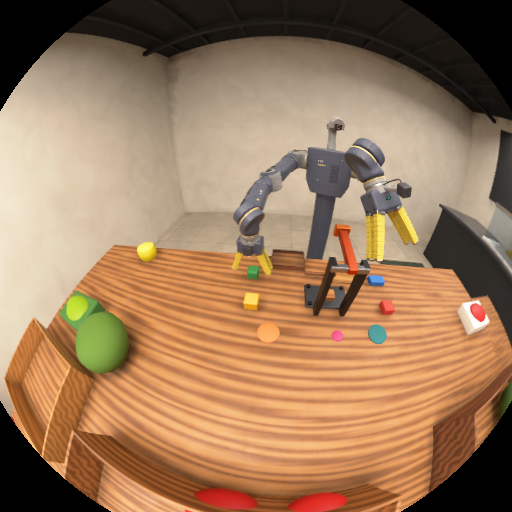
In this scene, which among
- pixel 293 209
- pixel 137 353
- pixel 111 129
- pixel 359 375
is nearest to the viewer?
pixel 359 375

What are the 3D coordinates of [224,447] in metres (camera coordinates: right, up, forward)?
(-0.088, -0.534, 0.278)

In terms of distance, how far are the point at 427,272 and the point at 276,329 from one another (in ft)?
3.507

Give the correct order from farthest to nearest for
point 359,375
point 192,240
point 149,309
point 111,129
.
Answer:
1. point 192,240
2. point 111,129
3. point 149,309
4. point 359,375

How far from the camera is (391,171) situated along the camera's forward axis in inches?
90.58

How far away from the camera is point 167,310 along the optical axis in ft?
2.191

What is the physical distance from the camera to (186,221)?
3175 mm

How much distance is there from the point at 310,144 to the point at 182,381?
10.364 ft

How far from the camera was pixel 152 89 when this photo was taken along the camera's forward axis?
156.6 cm

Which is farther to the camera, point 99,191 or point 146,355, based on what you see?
point 99,191

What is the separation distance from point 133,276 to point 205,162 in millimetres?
2708

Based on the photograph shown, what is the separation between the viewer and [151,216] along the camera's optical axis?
2.463m

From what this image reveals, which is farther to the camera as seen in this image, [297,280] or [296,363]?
[297,280]

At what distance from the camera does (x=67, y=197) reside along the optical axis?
969mm

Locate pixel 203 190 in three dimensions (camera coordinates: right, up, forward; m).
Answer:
(-1.022, 1.275, 3.186)

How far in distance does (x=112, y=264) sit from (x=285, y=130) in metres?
2.873

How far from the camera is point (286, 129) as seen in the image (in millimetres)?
2298

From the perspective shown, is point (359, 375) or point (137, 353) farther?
point (137, 353)

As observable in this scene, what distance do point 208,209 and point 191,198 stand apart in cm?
43.1

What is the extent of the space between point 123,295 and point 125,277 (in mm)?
147

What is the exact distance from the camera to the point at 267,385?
1.455ft

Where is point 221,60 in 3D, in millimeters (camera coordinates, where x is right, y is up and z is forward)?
(-562, 3185, 1562)

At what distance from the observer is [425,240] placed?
256.6 cm
